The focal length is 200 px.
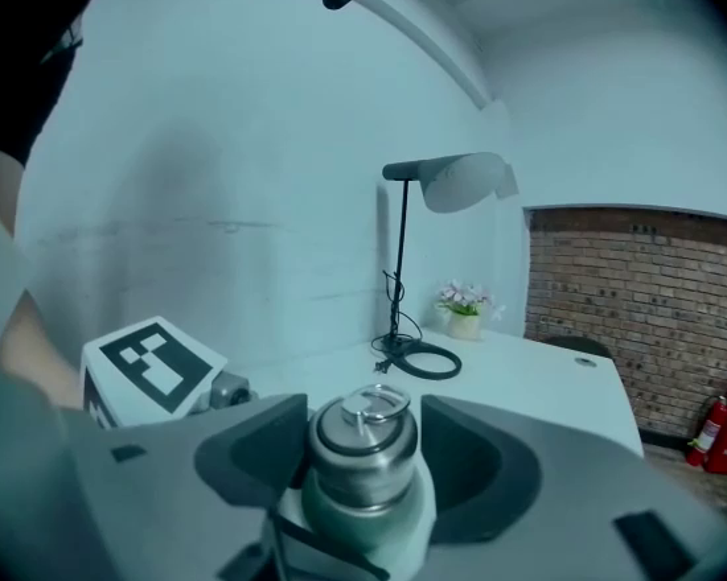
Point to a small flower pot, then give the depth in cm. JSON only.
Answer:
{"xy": [463, 309], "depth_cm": 56.3}

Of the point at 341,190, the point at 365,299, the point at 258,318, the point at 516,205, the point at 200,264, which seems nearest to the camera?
the point at 200,264

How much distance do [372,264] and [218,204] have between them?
388mm

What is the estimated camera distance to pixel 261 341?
1.237ft

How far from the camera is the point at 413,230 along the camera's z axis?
0.641m

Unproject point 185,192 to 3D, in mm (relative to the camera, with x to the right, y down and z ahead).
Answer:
(-317, -180, 265)

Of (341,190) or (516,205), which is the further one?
(516,205)

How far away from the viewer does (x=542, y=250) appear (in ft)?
3.785

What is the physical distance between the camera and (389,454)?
0.073 m

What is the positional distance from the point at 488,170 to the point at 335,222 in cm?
33.5

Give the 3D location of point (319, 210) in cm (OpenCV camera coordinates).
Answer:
(-10.1, -18.4, 43.4)

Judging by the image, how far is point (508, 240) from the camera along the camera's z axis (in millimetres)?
1178

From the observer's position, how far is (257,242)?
358 mm

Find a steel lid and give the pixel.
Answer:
(360, 445)

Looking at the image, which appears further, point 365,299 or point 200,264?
point 365,299

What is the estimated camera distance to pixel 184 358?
0.094 meters

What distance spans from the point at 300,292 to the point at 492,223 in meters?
1.301

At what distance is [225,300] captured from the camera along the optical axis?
1.082 ft

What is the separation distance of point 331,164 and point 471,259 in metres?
0.820
